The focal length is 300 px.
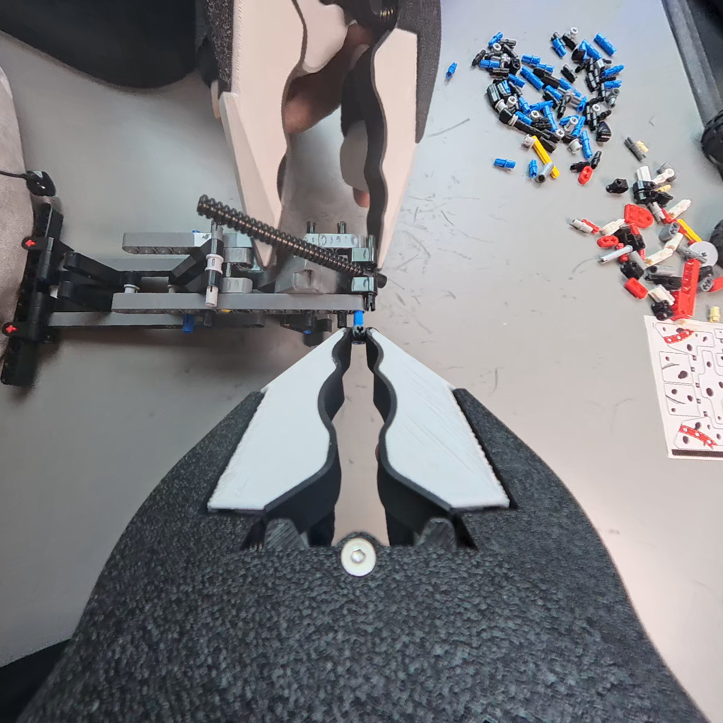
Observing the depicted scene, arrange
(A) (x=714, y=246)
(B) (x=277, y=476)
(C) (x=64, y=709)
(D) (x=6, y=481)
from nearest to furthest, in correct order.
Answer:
1. (C) (x=64, y=709)
2. (B) (x=277, y=476)
3. (D) (x=6, y=481)
4. (A) (x=714, y=246)

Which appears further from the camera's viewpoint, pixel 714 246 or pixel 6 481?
pixel 714 246

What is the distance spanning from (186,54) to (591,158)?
324 mm

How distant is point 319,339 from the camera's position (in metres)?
0.183

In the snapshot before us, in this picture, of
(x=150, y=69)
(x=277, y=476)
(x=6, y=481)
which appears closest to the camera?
(x=277, y=476)

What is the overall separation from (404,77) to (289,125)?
6.4 centimetres

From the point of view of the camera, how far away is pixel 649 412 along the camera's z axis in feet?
0.720

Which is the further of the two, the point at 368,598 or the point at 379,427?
the point at 379,427

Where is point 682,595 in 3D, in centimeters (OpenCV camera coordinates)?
(20.7, 15.1, 19.6)

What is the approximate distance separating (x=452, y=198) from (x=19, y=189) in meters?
0.272

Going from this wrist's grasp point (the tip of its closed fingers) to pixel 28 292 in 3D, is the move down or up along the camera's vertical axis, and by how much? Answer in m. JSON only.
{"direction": "up", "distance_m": 0.022}

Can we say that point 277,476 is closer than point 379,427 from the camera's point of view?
Yes

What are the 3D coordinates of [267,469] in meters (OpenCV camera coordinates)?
(-0.022, 0.025, 0.071)

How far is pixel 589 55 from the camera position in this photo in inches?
11.20

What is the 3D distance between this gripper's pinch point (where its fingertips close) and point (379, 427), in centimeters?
6.7

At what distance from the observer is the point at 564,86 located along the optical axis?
26.8 centimetres

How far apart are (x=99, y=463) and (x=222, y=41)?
7.79 inches

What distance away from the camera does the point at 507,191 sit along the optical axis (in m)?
0.241

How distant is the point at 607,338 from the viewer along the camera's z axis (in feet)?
0.745

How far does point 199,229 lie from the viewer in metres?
0.196

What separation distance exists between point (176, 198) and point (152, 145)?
4.2 cm

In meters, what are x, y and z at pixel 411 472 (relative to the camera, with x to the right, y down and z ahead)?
(0.012, 0.026, 0.071)

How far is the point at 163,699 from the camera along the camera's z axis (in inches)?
1.49

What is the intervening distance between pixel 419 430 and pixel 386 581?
0.038 meters

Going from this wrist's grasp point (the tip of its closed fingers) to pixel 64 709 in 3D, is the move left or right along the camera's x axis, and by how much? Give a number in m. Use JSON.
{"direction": "left", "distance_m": 0.039}

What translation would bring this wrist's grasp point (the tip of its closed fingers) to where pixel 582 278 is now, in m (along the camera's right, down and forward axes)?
(0.171, -0.050, 0.082)

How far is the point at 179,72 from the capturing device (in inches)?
8.30
